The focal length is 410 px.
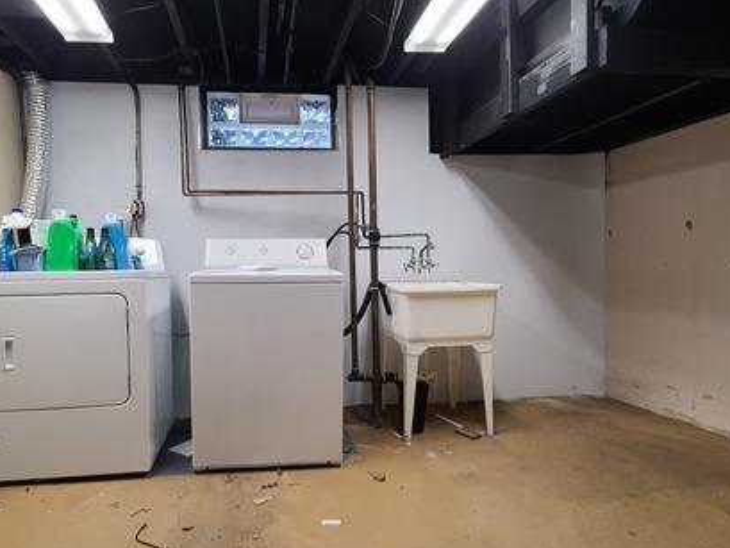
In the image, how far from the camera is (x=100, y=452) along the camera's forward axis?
1.57 metres

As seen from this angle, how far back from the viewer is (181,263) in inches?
93.4

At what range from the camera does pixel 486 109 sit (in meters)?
2.31

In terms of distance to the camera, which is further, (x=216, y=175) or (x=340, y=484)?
(x=216, y=175)

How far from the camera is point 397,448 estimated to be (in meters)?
2.05

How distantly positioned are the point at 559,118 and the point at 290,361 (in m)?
1.83

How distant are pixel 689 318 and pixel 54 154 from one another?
3746 millimetres

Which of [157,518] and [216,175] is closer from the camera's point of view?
[157,518]

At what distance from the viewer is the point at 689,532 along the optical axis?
1469 millimetres

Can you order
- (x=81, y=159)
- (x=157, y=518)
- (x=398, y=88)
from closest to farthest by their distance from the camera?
(x=157, y=518)
(x=81, y=159)
(x=398, y=88)

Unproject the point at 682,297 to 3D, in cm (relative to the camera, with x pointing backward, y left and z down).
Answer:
(-257, -174, 14)

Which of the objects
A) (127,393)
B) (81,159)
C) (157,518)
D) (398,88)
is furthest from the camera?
(398,88)

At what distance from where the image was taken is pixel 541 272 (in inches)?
116

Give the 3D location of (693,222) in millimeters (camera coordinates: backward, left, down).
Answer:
(-2528, -1756, -276)

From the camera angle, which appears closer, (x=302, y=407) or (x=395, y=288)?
(x=302, y=407)

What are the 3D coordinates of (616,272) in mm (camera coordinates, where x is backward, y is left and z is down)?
(-2975, -1619, -2)

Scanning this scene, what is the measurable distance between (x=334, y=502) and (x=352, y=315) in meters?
1.16

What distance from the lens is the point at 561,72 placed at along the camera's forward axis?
179 cm

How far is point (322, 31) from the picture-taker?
7.07 ft

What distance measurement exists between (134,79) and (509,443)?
2.91 meters

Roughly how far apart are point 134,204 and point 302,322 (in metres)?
1.32

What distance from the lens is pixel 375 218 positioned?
8.36 ft

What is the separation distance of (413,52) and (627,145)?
5.31 feet
